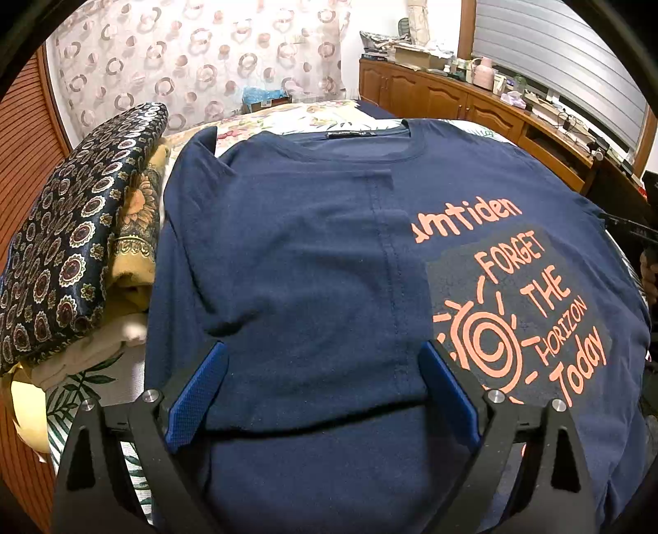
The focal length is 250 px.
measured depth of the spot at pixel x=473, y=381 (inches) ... 3.0
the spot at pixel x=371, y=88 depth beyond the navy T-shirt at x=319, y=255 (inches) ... 59.4
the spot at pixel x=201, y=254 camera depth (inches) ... 5.3
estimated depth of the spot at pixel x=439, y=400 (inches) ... 3.4
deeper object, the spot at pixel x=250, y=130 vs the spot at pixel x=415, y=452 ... spot at pixel x=250, y=130
